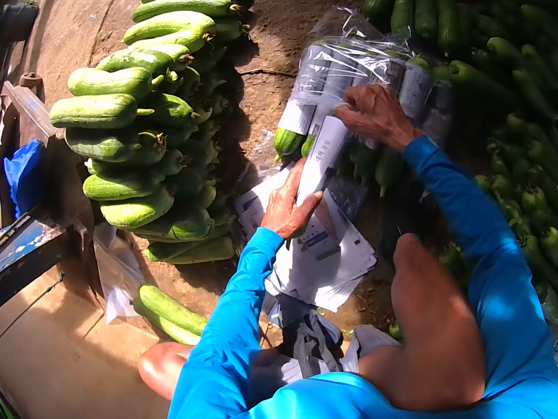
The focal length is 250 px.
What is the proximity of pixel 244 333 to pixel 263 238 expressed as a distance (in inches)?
6.41

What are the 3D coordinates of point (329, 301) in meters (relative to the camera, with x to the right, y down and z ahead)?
(0.139, 0.256, 0.642)

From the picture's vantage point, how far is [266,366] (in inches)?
18.13

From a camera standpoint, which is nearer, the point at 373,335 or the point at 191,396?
the point at 191,396

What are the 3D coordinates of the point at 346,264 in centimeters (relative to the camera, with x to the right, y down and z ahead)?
(17.1, 13.8, 60.2)

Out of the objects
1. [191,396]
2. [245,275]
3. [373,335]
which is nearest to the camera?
[191,396]

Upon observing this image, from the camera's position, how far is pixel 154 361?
0.397 meters

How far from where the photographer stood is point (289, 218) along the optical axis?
0.413 metres

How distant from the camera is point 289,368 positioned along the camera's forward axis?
45.9 centimetres

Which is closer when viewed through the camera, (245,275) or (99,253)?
(245,275)

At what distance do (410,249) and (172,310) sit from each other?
0.667 metres

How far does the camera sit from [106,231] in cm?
66.4

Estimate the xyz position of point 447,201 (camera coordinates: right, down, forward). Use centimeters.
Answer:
(22.2, -1.4, 27.1)

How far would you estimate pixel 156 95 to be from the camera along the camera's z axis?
1.025 ft

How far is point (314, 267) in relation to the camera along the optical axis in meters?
0.609

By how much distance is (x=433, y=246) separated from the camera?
561mm

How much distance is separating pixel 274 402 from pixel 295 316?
399 mm

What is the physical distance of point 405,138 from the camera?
0.991 ft

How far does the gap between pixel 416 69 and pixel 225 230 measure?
1.732 ft

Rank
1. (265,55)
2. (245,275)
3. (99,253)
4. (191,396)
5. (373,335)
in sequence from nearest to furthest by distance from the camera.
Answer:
(191,396) → (245,275) → (373,335) → (265,55) → (99,253)

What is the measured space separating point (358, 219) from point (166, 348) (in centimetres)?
54.2

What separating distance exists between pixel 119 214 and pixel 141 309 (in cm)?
50.0

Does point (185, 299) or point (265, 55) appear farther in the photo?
point (185, 299)
